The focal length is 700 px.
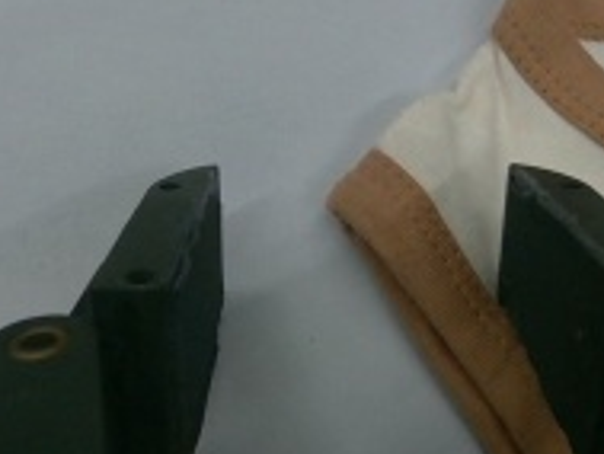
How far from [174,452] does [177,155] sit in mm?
60

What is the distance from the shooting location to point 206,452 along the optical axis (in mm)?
103

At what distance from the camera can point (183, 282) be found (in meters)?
0.072

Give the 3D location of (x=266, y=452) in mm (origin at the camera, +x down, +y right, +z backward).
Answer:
(32, -5, -103)

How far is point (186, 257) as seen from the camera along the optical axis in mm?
76

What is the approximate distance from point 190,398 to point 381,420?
0.039 metres

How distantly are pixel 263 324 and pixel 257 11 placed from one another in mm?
60

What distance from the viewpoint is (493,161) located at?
0.120 meters

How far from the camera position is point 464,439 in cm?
10.5

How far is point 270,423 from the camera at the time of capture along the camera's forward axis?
0.343ft

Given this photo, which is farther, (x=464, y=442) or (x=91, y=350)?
(x=464, y=442)

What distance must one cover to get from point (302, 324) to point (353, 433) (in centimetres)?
1.8

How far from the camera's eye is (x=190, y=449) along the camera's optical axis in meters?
0.076

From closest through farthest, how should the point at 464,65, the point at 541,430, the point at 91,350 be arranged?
the point at 91,350 → the point at 541,430 → the point at 464,65

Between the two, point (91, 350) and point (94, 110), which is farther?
point (94, 110)

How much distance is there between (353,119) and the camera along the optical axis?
0.123m

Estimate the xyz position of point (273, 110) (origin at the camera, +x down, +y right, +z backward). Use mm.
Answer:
(-21, -5, -123)

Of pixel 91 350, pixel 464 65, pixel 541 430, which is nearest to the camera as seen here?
pixel 91 350

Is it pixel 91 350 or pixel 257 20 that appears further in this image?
pixel 257 20

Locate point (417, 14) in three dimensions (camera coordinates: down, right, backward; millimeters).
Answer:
(-41, 22, -131)

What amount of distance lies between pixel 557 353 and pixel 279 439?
0.044 metres

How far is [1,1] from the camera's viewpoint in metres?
0.129
